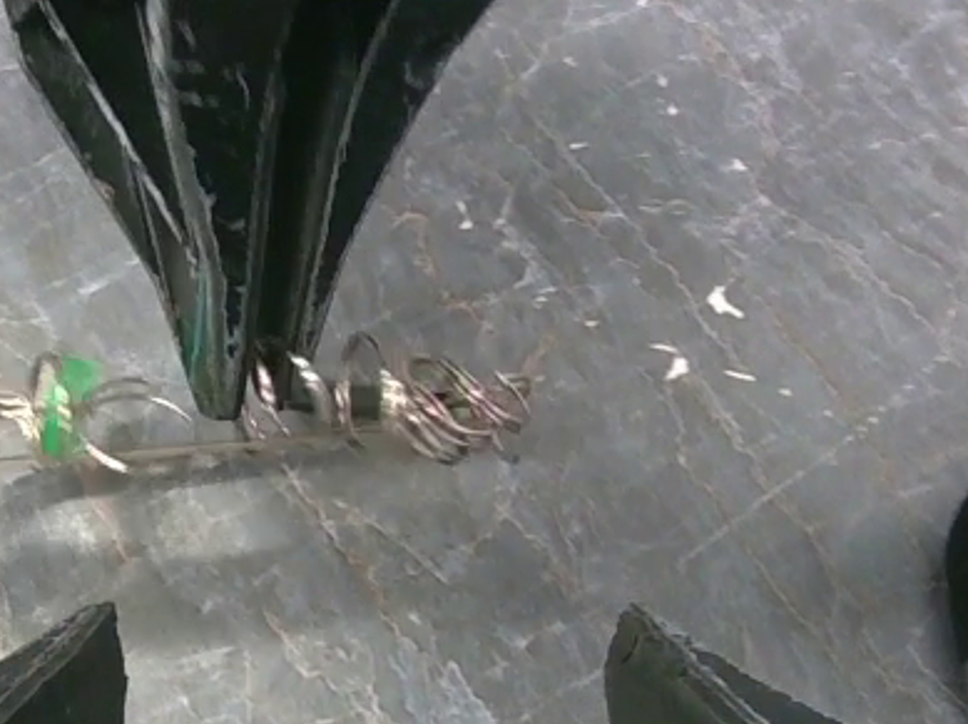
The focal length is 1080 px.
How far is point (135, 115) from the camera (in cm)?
17.7
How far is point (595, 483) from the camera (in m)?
0.29
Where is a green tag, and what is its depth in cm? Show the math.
Position in the image: (75, 381)
Edges: (50, 457), (77, 359)
Size in pixels = √((77 - 50)² + (457 - 359)²) = 102 px
Real size ≈ 2.8 cm
Distance from the camera = focal length × real size / size in pixels = 1080 × 2.8 / 102 = 29.6 cm
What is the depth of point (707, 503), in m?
0.28
